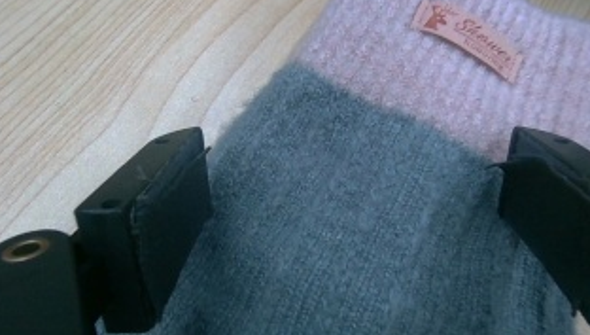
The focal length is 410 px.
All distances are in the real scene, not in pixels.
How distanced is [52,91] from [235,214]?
84 millimetres

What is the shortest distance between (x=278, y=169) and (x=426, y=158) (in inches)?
1.32

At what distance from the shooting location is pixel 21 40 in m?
0.144

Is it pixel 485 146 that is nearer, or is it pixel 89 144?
pixel 485 146

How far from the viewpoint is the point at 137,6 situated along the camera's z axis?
0.500 feet

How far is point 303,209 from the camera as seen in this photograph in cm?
9.0

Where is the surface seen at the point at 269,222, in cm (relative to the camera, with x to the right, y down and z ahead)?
(-0.5, 1.2, 9.0)

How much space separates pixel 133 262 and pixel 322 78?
6.2 centimetres

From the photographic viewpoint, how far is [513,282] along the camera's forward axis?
0.086 m

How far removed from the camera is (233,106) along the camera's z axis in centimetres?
13.6

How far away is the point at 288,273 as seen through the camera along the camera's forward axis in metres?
0.085

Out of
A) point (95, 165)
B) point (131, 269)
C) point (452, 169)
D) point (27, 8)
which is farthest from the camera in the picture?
point (27, 8)

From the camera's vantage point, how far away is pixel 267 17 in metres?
0.153

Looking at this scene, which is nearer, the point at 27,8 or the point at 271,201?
the point at 271,201

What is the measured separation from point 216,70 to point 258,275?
8.0 centimetres

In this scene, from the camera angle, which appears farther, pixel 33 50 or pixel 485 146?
pixel 33 50

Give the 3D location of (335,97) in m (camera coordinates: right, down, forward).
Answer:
(0.010, -0.017, 0.102)

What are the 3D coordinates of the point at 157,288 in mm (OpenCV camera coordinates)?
(-23, 21, 73)

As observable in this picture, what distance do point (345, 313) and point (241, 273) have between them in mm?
23

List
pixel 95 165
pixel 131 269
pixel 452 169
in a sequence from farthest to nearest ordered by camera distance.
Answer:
pixel 95 165, pixel 452 169, pixel 131 269

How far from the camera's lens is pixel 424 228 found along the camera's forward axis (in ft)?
0.283

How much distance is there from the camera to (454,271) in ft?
0.285
